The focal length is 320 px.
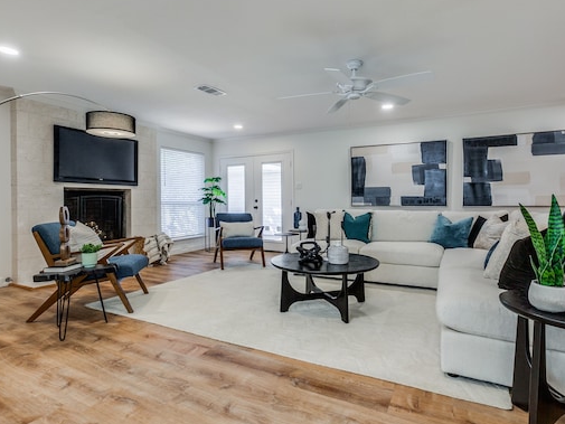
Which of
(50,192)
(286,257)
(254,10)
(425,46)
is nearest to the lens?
(254,10)

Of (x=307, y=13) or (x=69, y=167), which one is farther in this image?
(x=69, y=167)

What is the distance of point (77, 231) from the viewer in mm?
3409

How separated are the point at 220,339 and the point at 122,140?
4.02 m

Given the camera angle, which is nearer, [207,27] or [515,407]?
[515,407]

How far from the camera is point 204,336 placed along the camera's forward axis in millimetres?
2622

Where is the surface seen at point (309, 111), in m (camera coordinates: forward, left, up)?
(4.93, -0.42, 1.56)

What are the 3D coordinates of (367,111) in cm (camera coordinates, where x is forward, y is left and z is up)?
(491, -132, 156)

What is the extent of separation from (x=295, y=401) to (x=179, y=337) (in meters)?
1.23

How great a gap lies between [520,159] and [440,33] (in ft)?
10.0

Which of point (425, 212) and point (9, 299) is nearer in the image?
point (9, 299)

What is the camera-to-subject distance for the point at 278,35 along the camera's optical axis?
2603 millimetres

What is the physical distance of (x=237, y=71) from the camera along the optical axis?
3367mm

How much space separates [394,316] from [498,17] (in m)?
2.55

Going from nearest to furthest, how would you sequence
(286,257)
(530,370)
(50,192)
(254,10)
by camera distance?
1. (530,370)
2. (254,10)
3. (286,257)
4. (50,192)

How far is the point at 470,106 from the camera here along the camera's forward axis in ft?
15.1

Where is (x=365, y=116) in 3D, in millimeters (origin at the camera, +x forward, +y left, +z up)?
(5246, -1373, 1571)

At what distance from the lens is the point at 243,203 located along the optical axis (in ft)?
23.2

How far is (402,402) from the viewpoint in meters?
1.73

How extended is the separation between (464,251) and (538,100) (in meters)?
2.40

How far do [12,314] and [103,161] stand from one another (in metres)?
2.53

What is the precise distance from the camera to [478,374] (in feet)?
6.09

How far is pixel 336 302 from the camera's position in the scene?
2894 mm
